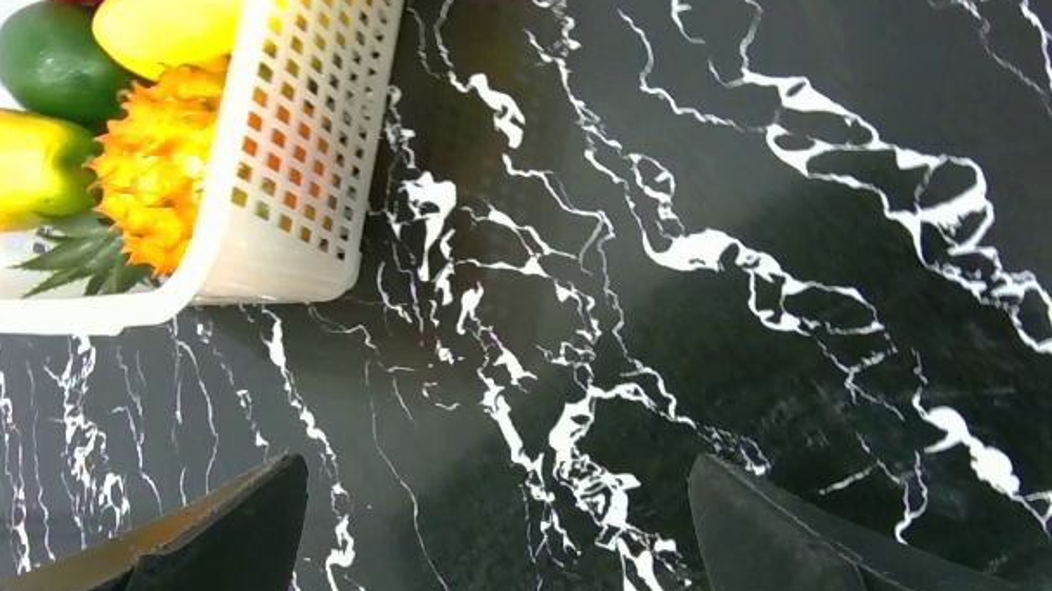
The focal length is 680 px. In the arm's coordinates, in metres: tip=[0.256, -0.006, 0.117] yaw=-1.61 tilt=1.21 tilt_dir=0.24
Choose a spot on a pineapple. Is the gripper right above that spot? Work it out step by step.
Pineapple: at (162, 162)
Going straight down, the gripper lands at: (684, 502)
Offset right in the image: about -0.168 m
Offset up in the image: about 0.139 m
Image right, in the arm's axes = (cos(yaw), sin(yaw)) = (cos(-1.61), sin(-1.61)) = (-0.039, -0.999)
Image up, in the arm's axes = (-sin(yaw), cos(yaw)) = (0.999, -0.039)
Move = offset right * image right + offset up * image up = -0.168 * (-0.039, -0.999) + 0.139 * (0.999, -0.039) = (0.145, 0.162) m
Target = tip + move = (0.256, -0.006) + (0.145, 0.162) = (0.401, 0.156) m
Distance to move = sqrt(0.145^2 + 0.162^2) = 0.217 m
Lined up (within 0.02 m)? 0.217 >= 0.02, so no
